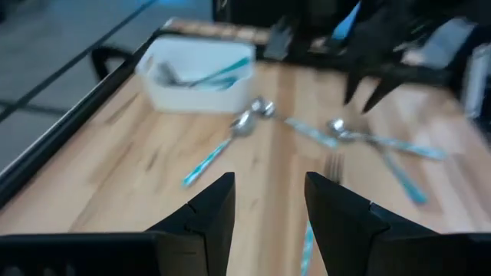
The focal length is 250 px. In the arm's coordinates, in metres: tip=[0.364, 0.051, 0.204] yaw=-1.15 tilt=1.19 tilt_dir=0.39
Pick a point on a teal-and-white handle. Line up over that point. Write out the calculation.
Teal-and-white handle: pixel (195, 175)
Spot straight below the gripper: below the image
Offset right in the image ~ -0.072 m
Offset up in the image ~ 0.162 m
Image right, in the arm's axes = (cos(yaw), sin(yaw)) = (cos(-1.15), sin(-1.15)) = (0.408, -0.913)
Image up, in the arm's axes = (-sin(yaw), cos(yaw)) = (0.913, 0.408)
Move = offset right * image right + offset up * image up = -0.072 * (0.408, -0.913) + 0.162 * (0.913, 0.408) = (0.119, 0.132) m
Target = tip + move = (0.364, 0.051) + (0.119, 0.132) = (0.483, 0.183) m
Distance to move = sqrt(0.119**2 + 0.132**2) = 0.178 m
Lined up already (within 0.02 m)? 0.178 >= 0.02, so no
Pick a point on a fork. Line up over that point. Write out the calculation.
Fork: pixel (333, 165)
Spot straight below the gripper: below the image
Offset right in the image ~ 0.140 m
Offset up in the image ~ 0.197 m
Image right, in the arm's axes = (cos(yaw), sin(yaw)) = (cos(-1.15), sin(-1.15)) = (0.408, -0.913)
Image up, in the arm's axes = (-sin(yaw), cos(yaw)) = (0.913, 0.408)
Move = offset right * image right + offset up * image up = 0.140 * (0.408, -0.913) + 0.197 * (0.913, 0.408) = (0.237, -0.047) m
Target = tip + move = (0.364, 0.051) + (0.237, -0.047) = (0.601, 0.004) m
Distance to move = sqrt(0.237**2 + (-0.047)**2) = 0.242 m
Lined up already (within 0.02 m)? 0.242 >= 0.02, so no
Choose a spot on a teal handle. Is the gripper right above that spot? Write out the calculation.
Teal handle: pixel (242, 62)
Spot straight below the gripper: below the image
Offset right in the image ~ -0.013 m
Offset up in the image ~ 0.400 m
Image right, in the arm's axes = (cos(yaw), sin(yaw)) = (cos(-1.15), sin(-1.15)) = (0.408, -0.913)
Image up, in the arm's axes = (-sin(yaw), cos(yaw)) = (0.913, 0.408)
Move = offset right * image right + offset up * image up = -0.013 * (0.408, -0.913) + 0.400 * (0.913, 0.408) = (0.360, 0.175) m
Target = tip + move = (0.364, 0.051) + (0.360, 0.175) = (0.724, 0.226) m
Distance to move = sqrt(0.360**2 + 0.175**2) = 0.400 m
Lined up (within 0.02 m)? 0.400 >= 0.02, so no
